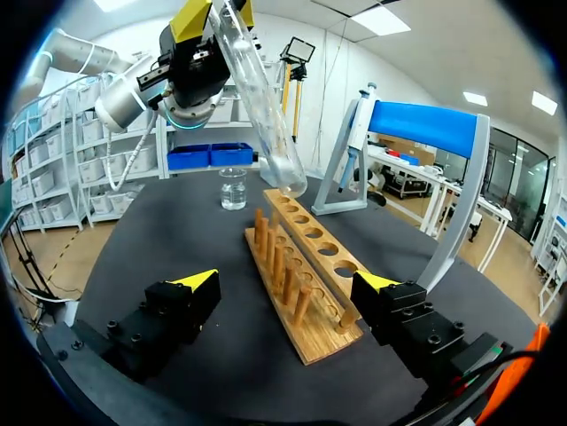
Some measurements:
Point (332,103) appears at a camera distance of two hundred forty-six centimetres.
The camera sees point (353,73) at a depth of two hundred thirty-five centimetres.
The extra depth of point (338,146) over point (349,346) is twenty-three centimetres.
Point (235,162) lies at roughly one hundred seventy-one centimetres from the camera.
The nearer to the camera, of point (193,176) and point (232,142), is point (193,176).
